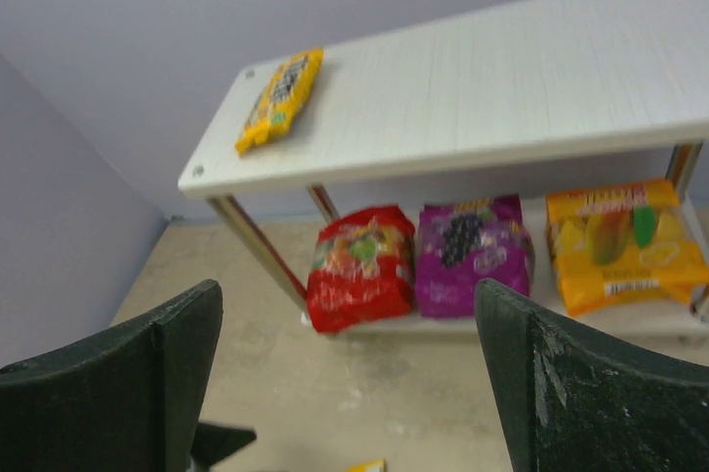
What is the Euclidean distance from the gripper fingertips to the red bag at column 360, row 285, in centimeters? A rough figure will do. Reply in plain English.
The distance separating the red bag at column 360, row 285 from the fingertips is 38 cm.
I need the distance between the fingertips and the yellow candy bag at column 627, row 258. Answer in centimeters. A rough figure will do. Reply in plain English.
The Euclidean distance from the gripper fingertips to the yellow candy bag at column 627, row 258 is 40 cm.
